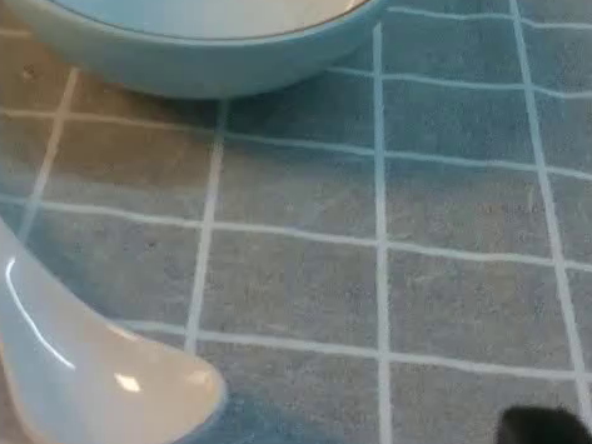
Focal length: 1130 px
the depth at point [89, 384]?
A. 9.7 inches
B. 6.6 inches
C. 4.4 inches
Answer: A.
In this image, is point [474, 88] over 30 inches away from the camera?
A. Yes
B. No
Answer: B.
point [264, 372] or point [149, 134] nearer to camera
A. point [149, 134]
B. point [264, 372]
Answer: B.
